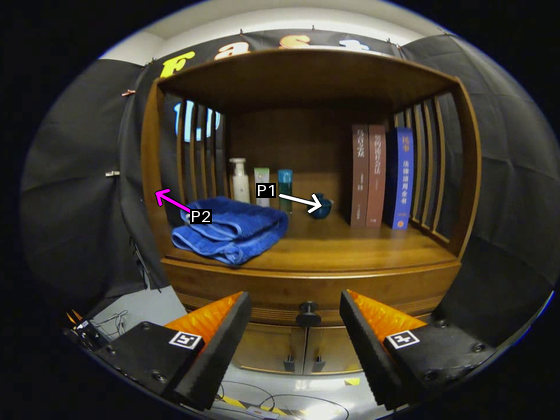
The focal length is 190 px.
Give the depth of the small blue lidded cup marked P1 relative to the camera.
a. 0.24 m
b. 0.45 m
b
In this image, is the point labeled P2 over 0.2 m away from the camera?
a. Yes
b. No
a
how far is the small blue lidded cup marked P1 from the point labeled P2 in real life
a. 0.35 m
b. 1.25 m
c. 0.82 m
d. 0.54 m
a
